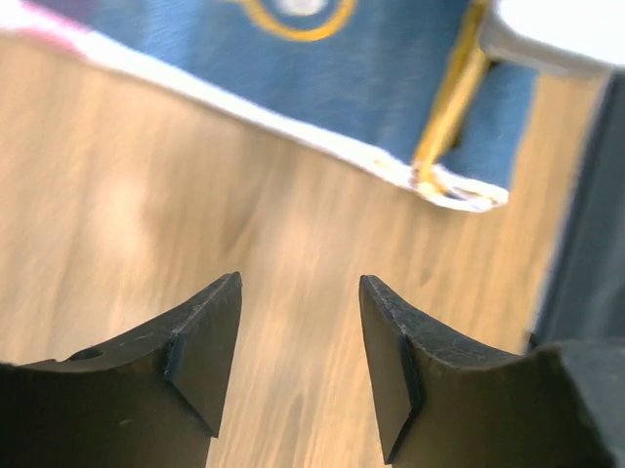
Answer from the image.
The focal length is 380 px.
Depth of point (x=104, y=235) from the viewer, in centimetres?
20.3
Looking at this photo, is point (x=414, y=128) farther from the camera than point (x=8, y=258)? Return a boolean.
True
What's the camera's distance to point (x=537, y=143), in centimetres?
28.3
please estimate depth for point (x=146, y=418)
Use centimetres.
8.0
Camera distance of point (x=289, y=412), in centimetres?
25.0
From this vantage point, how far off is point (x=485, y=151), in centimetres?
23.4
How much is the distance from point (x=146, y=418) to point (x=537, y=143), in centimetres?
30.6
